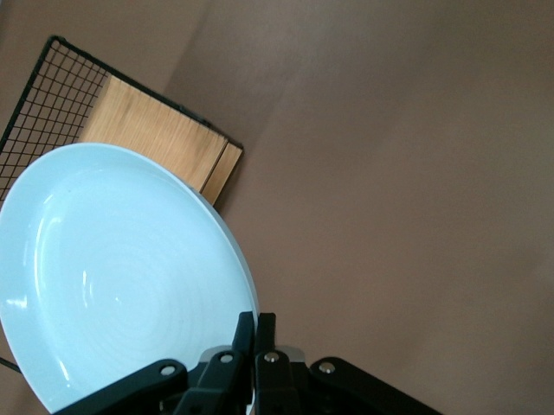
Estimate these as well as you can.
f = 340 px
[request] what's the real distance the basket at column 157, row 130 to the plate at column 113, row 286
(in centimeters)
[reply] The distance is about 23.7 centimeters.
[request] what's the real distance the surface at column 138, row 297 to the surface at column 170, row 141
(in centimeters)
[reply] The distance is about 23.8 centimeters.
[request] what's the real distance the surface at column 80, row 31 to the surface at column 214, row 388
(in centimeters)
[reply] The distance is about 61.9 centimeters.
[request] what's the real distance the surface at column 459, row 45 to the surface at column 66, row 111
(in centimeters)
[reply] The distance is about 63.6 centimeters.
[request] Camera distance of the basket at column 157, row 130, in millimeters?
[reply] Roughly 374 millimeters.
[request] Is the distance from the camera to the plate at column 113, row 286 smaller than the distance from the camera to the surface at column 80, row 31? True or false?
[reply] true
